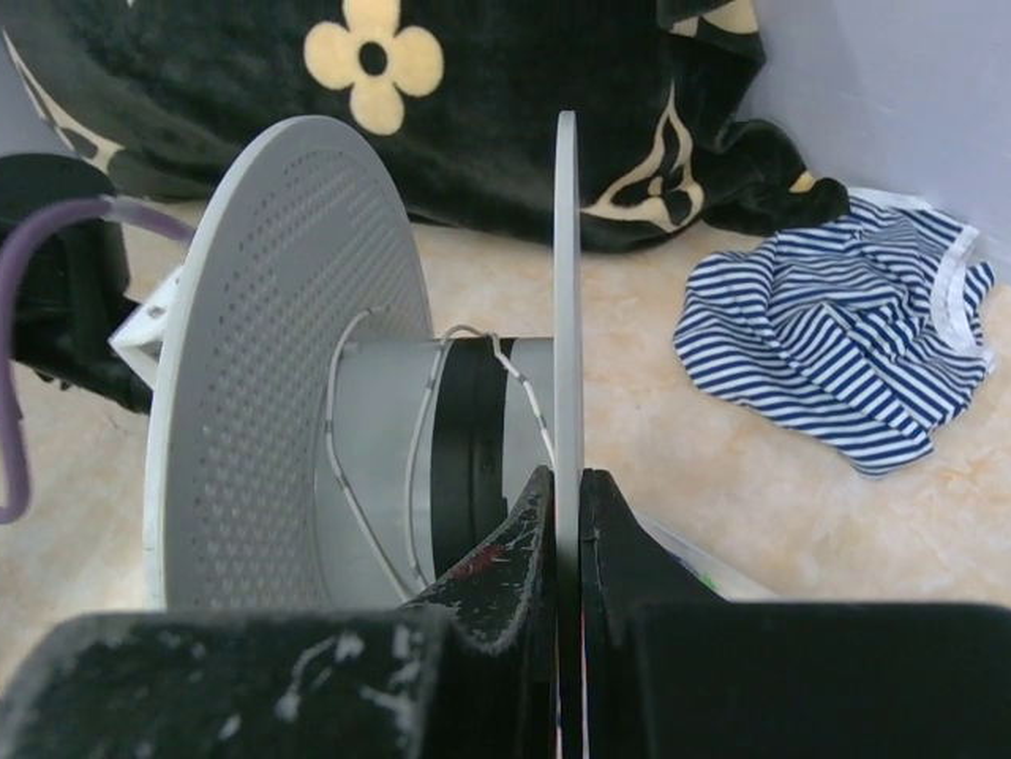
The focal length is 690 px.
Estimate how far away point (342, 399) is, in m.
0.165
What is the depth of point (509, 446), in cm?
16.2
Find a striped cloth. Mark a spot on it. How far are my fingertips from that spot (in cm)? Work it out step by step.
Where the fingertips would meet: at (579, 479), depth ≈ 14.9 cm
Striped cloth: at (826, 331), depth ≈ 51.1 cm
Forward = object depth - fingertip depth = 51.1 - 14.9 = 36.2 cm
Right of the fingertips ≈ 17.6 cm
Down from the fingertips ≈ -6.0 cm
Straight-line distance = √(forward² + right² + down²) = √(36.2² + 17.6² + (-6.0)²) = 40.7 cm
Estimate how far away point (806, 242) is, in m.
0.571
